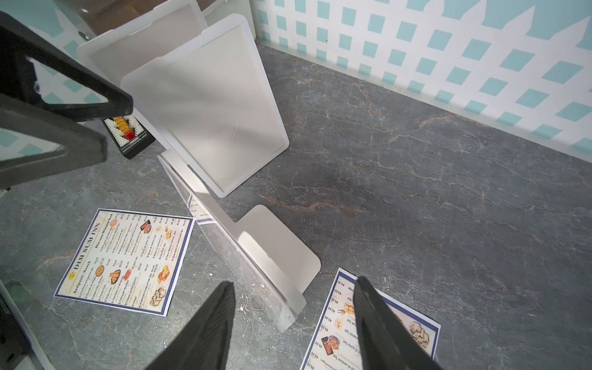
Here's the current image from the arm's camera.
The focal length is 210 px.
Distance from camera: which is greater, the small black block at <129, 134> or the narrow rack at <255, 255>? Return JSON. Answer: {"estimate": "small black block"}
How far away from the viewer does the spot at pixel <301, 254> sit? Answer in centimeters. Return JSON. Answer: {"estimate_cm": 33.8}
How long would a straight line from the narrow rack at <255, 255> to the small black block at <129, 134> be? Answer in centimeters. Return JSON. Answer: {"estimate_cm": 47.5}
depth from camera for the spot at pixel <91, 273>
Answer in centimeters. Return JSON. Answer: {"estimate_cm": 35.8}
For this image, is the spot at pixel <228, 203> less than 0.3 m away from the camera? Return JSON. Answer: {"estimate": false}
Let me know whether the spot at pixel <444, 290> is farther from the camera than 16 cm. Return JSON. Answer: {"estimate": true}
